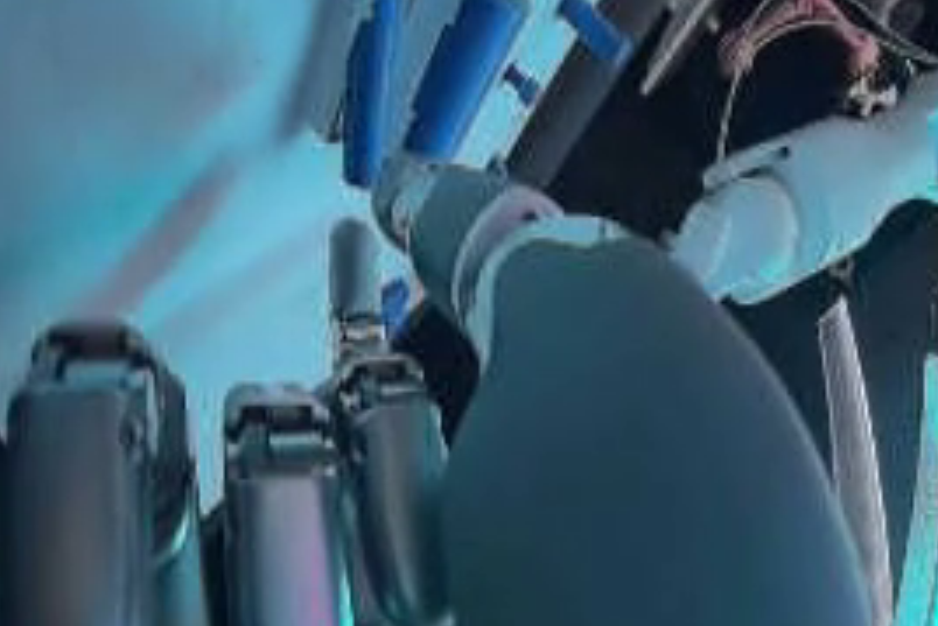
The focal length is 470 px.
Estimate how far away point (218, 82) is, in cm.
10.1
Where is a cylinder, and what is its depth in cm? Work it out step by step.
Position in the image: (477, 64)
Edges: (434, 49), (498, 77)
Span in the image = √((498 − 434)² + (77 − 49)²) = 70 px
True span ≈ 2.3 cm
Distance = focal length × true span ÷ span in the image = 470 × 2.3 ÷ 70 = 15.4 cm
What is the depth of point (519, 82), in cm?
23.6
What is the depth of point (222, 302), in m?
0.164
